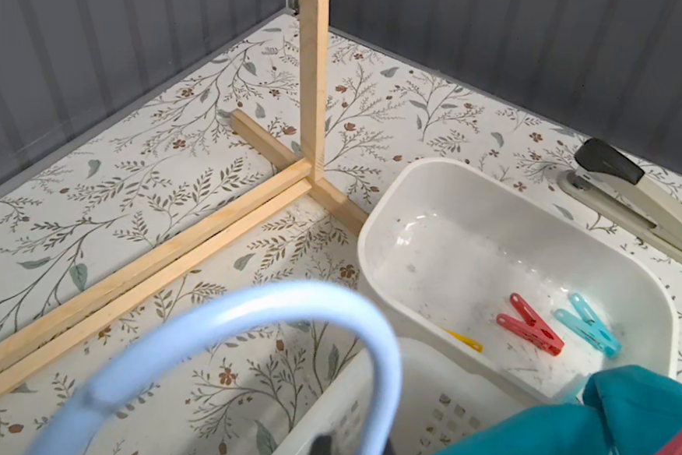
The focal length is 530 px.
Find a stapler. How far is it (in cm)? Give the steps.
Location: (609, 185)
Edges: (624, 228), (656, 181)
Apparent size = sqrt((656 - 624)^2 + (228 - 181)^2) = 57 px
Physical size ≈ 5.6 cm
Distance from the camera = focal length * physical size / apparent size = 530 * 5.6 / 57 = 52.1 cm
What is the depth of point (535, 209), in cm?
46.9
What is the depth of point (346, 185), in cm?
57.6
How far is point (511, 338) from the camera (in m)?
0.45
